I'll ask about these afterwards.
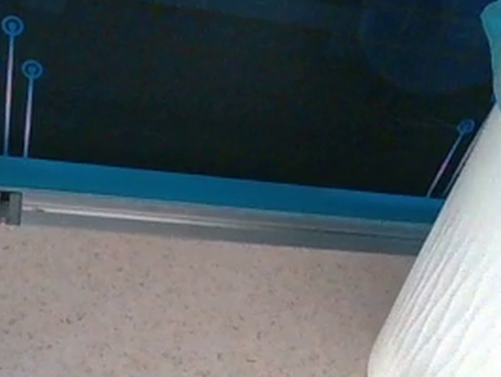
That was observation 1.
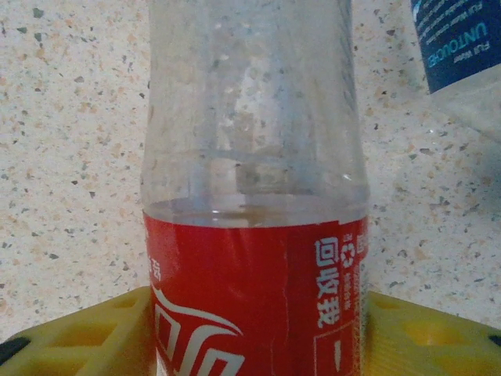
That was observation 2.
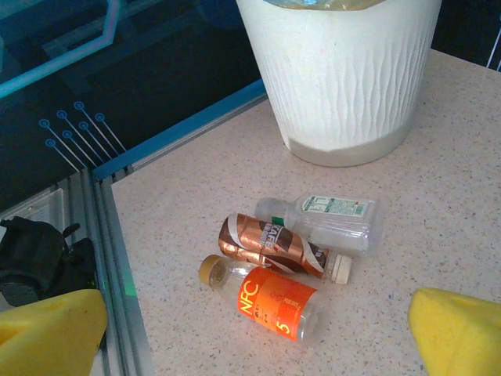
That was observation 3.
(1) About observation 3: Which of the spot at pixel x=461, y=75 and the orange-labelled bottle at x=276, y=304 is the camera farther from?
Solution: It would be the spot at pixel x=461, y=75.
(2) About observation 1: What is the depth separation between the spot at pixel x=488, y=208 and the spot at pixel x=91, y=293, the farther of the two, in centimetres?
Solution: Around 14.4 cm deeper.
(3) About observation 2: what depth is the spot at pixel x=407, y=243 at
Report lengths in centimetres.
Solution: The spot at pixel x=407, y=243 sits about 11.7 cm away.
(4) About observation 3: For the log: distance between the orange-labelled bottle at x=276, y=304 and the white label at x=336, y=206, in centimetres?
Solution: About 13.5 cm, straight-line.
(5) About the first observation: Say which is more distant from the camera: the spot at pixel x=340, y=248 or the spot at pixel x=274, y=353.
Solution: I think the spot at pixel x=340, y=248.
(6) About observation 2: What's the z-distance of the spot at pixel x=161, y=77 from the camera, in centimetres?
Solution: That's 11.7 cm.
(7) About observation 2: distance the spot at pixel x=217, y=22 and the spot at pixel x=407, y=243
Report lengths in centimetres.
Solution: Looks like 11.1 cm.
